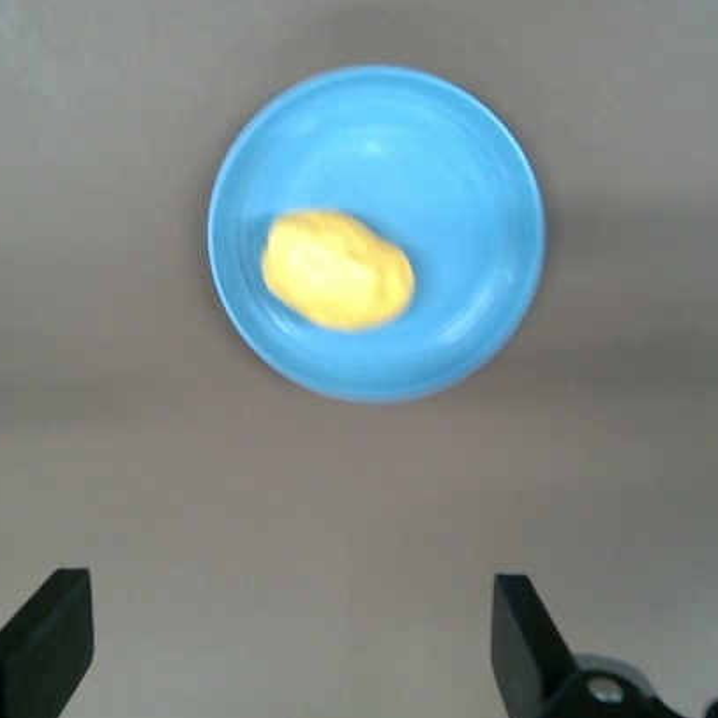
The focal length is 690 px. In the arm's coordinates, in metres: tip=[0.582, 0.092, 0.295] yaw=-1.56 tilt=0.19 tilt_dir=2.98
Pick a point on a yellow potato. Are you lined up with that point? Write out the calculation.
Yellow potato: at (341, 274)
Where the gripper would land: (332, 317)
Offset right in the image: about 0.005 m
Offset up in the image: about 0.026 m
Image right, in the arm's axes = (cos(yaw), sin(yaw)) = (cos(-1.56), sin(-1.56)) = (0.011, -1.000)
Image up, in the arm's axes = (-sin(yaw), cos(yaw)) = (1.000, 0.011)
Move = offset right * image right + offset up * image up = 0.005 * (0.011, -1.000) + 0.026 * (1.000, 0.011) = (0.026, -0.005) m
Target = tip + move = (0.582, 0.092) + (0.026, -0.005) = (0.608, 0.087) m
Distance to move = sqrt(0.026^2 + (-0.005)^2) = 0.026 m
Lined up (within 0.02 m)? 0.026 >= 0.02, so no
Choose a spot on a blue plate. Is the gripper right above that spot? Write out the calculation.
Blue plate: at (383, 145)
Where the gripper would land: (332, 317)
Offset right in the image: about 0.031 m
Offset up in the image: about 0.094 m
Image right, in the arm's axes = (cos(yaw), sin(yaw)) = (cos(-1.56), sin(-1.56)) = (0.011, -1.000)
Image up, in the arm's axes = (-sin(yaw), cos(yaw)) = (1.000, 0.011)
Move = offset right * image right + offset up * image up = 0.031 * (0.011, -1.000) + 0.094 * (1.000, 0.011) = (0.094, -0.030) m
Target = tip + move = (0.582, 0.092) + (0.094, -0.030) = (0.676, 0.062) m
Distance to move = sqrt(0.094^2 + (-0.030)^2) = 0.099 m
Lined up (within 0.02 m)? 0.099 >= 0.02, so no
